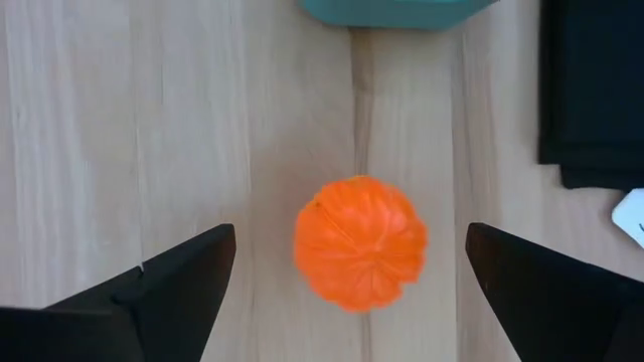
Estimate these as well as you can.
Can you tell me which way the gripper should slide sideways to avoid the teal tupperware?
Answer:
left
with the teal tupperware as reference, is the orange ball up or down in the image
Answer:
down
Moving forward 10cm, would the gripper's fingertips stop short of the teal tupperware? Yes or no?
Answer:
no
